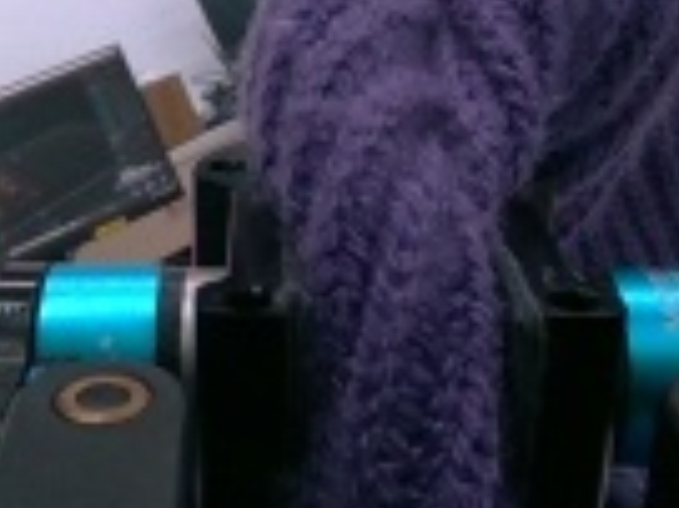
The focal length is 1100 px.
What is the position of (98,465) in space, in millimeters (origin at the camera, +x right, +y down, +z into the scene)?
(-15, 13, 68)

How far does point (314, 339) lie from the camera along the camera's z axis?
0.089m

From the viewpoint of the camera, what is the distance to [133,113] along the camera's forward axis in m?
2.096

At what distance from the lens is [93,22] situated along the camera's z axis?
3387 mm

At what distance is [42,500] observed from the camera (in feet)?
0.211

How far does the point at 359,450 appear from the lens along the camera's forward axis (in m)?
0.085

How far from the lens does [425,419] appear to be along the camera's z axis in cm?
8.4

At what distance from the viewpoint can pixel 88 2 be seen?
3.379 m

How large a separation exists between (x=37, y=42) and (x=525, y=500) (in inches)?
134.03

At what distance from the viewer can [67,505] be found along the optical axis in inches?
2.51

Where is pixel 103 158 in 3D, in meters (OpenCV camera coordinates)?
(-0.457, -0.184, 2.062)

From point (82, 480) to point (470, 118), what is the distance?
1.73 inches

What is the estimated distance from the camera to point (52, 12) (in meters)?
3.318

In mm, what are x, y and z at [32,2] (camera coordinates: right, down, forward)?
(-957, -782, 3289)

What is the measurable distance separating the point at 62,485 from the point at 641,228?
0.082 meters
